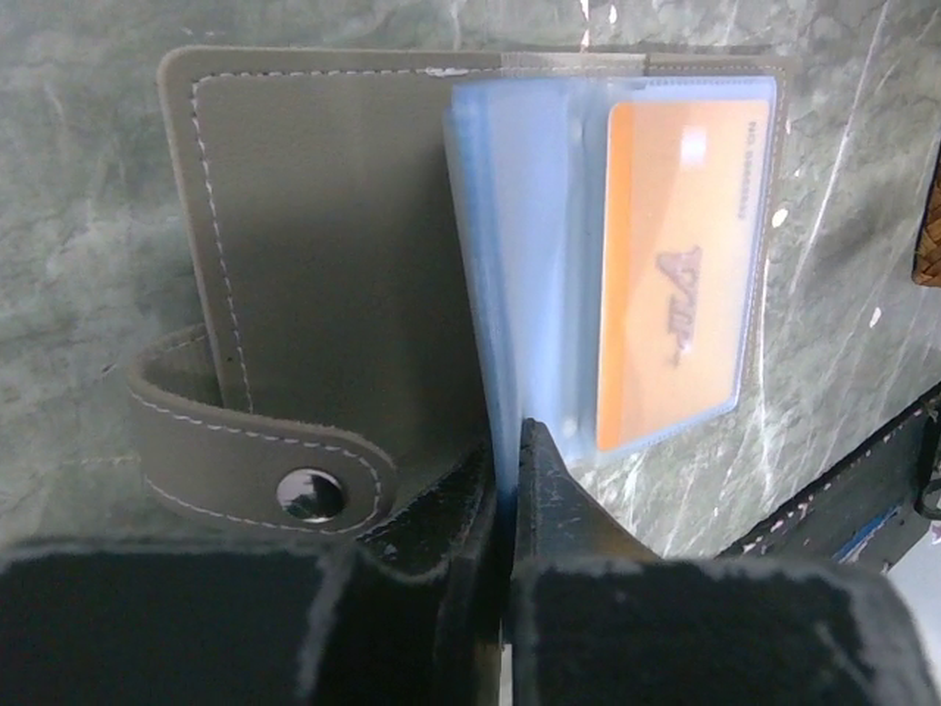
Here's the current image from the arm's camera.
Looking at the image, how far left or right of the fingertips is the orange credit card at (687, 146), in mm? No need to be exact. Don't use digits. Right: thirty-nine millimetres.
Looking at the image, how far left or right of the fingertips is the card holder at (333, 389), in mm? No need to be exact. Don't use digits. Left: thirty-four millimetres.
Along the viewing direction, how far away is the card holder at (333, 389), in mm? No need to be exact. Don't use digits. One hundred twenty-one millimetres.
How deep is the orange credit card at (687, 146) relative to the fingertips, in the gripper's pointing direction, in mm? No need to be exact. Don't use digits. Fifty-three millimetres.
